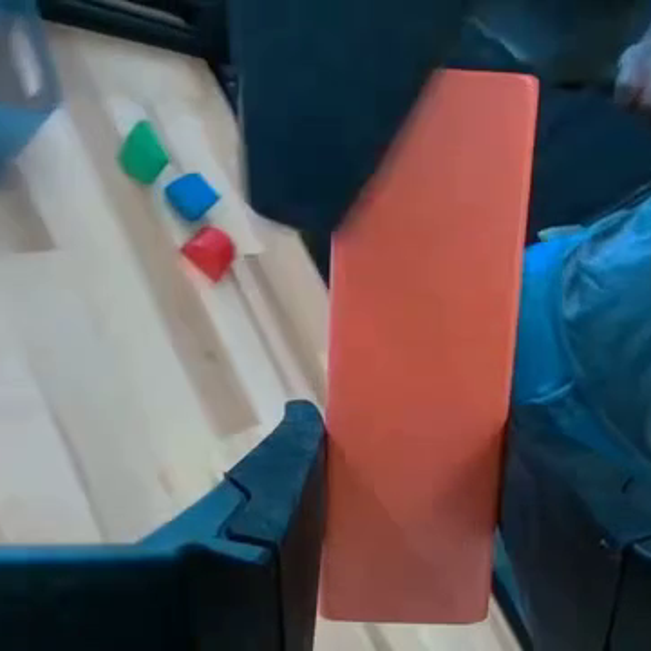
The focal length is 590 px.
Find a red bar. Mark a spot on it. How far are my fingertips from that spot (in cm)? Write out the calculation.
Where the fingertips would meet: pixel (405, 433), depth ≈ 11.0 cm
Red bar: pixel (422, 344), depth ≈ 9.3 cm
Ahead = object depth - fingertip depth = 9.3 - 11.0 = -1.7 cm
Right of the fingertips ≈ 0.1 cm
Down from the fingertips ≈ -1.7 cm
Straight-line distance = √(ahead² + right² + down²) = √((-1.7)² + 0.1² + (-1.7)²) = 2.4 cm
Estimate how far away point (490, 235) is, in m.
0.090
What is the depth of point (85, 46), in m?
0.479
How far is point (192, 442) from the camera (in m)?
0.371
